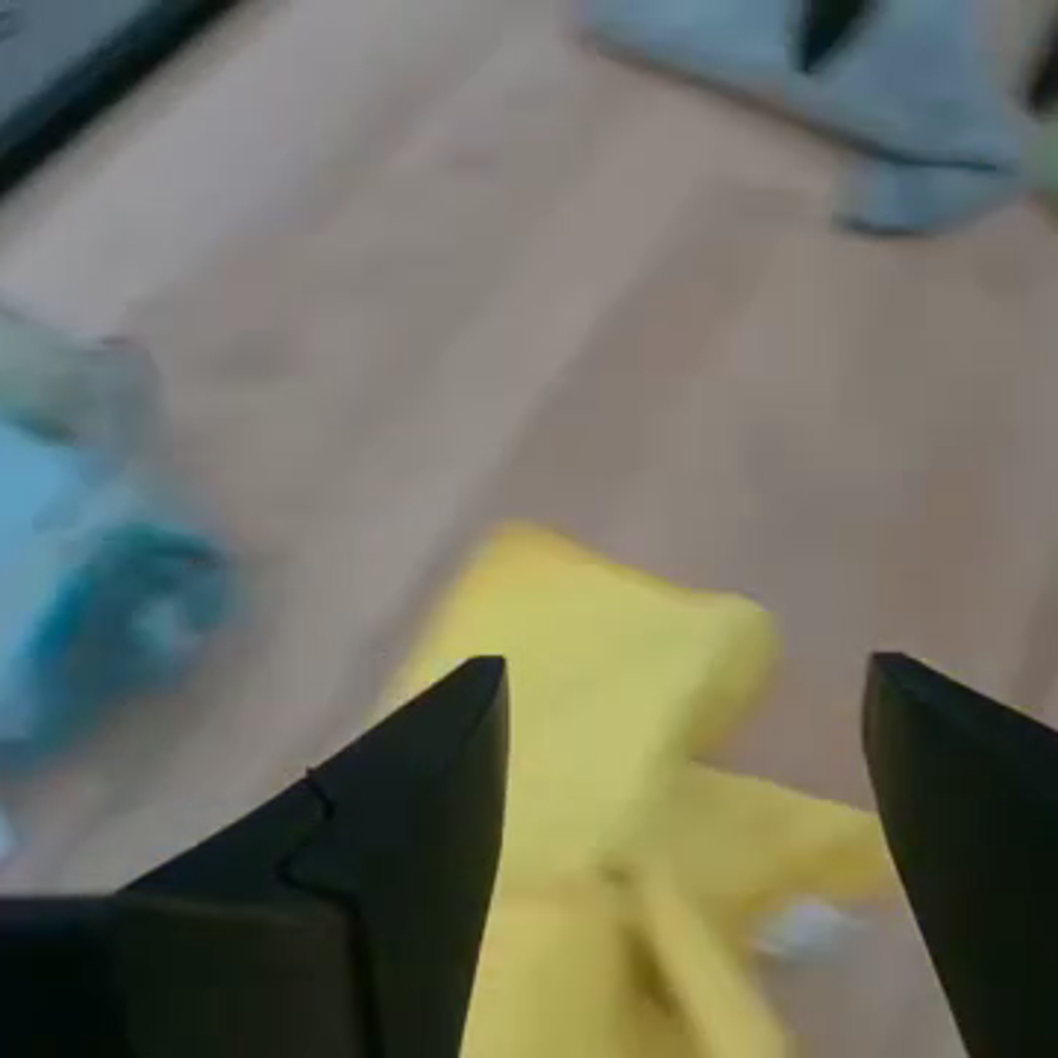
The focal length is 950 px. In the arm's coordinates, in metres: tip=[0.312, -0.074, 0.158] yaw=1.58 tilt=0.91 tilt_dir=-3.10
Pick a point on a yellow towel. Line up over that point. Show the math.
Yellow towel: at (665, 850)
Going straight down, the gripper lands at: (673, 919)
Offset right in the image ~ -0.001 m
Offset up in the image ~ 0.017 m
Image right, in the arm's axes = (cos(yaw), sin(yaw)) = (cos(1.58), sin(1.58)) = (-0.009, 1.000)
Image up, in the arm's axes = (-sin(yaw), cos(yaw)) = (-1.000, -0.009)
Move = offset right * image right + offset up * image up = -0.001 * (-0.009, 1.000) + 0.017 * (-1.000, -0.009) = (-0.017, -0.001) m
Goal = tip + move = (0.312, -0.074) + (-0.017, -0.001) = (0.295, -0.075) m
Length of the move = sqrt((-0.017)**2 + (-0.001)**2) = 0.017 m
Lined up before moving (within 0.02 m)? 0.017 < 0.02, so yes
